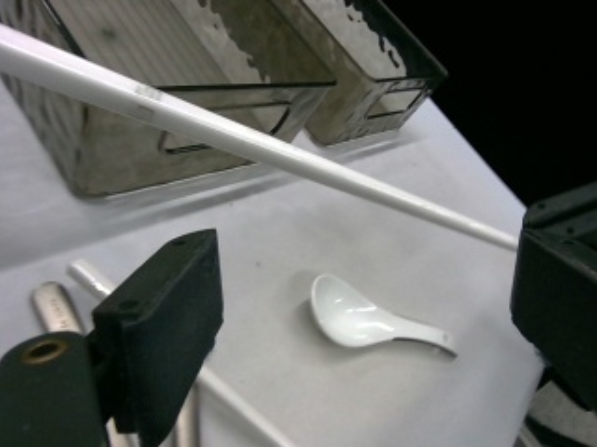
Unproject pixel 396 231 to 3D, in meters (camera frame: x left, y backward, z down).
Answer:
(-0.083, -0.336, 0.007)

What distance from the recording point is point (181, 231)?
0.772 ft

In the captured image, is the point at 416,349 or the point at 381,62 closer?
the point at 416,349

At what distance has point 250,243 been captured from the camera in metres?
0.25

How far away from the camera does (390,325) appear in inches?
10.38

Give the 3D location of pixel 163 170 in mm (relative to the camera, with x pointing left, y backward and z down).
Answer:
(74, -232, -29)

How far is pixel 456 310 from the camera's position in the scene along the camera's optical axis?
31.8cm

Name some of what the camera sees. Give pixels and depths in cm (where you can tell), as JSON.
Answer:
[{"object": "white chopstick", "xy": [249, 140]}, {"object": "ceramic spoon", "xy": [360, 323], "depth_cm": 25.6}]

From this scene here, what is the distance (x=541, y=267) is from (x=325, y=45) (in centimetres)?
27.3

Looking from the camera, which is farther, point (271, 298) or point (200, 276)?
point (271, 298)

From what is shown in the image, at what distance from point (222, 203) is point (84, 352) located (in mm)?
201

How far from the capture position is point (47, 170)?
0.712ft

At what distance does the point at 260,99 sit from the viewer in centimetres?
22.5

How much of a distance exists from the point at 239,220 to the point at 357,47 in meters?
0.30

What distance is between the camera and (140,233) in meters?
0.22

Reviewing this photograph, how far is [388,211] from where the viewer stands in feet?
1.14

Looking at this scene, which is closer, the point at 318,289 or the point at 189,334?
the point at 189,334

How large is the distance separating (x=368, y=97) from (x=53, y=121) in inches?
8.36
